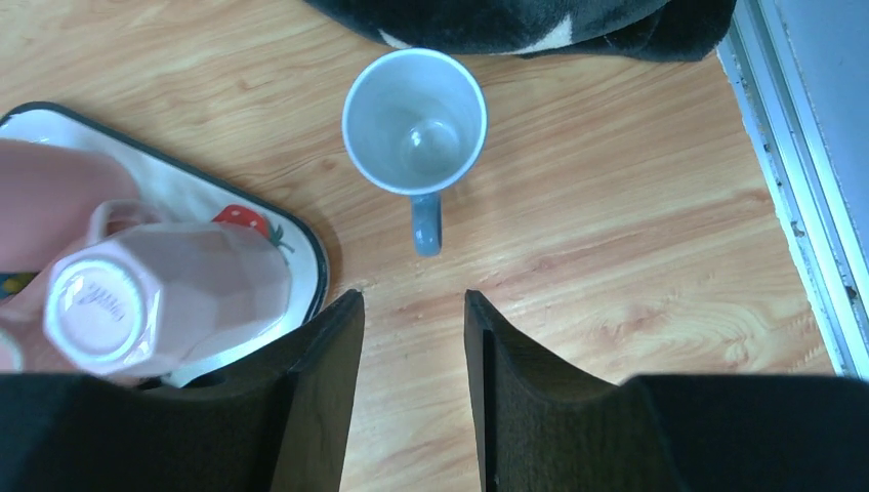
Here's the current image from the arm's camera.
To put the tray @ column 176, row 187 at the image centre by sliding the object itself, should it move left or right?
Right.

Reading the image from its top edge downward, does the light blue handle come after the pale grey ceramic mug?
Yes.

